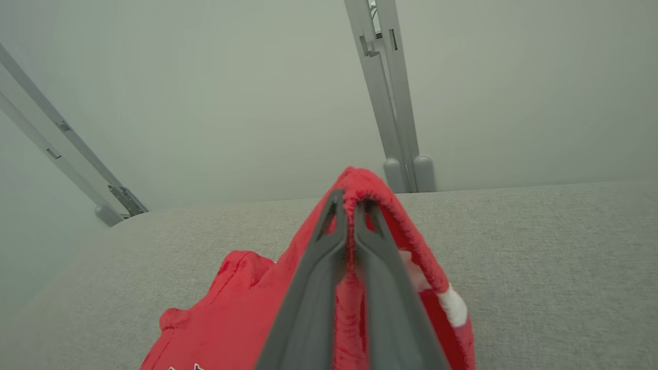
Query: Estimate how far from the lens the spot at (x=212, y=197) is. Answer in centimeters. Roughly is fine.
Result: approximately 95 cm
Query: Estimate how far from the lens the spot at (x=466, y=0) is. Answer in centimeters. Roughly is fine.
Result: approximately 41 cm
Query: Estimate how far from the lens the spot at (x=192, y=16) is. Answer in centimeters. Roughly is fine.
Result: approximately 57 cm
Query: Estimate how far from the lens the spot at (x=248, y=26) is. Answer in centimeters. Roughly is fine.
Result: approximately 55 cm
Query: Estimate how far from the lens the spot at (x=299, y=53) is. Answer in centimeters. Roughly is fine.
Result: approximately 55 cm
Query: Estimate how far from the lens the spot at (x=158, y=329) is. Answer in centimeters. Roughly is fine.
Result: approximately 31 cm
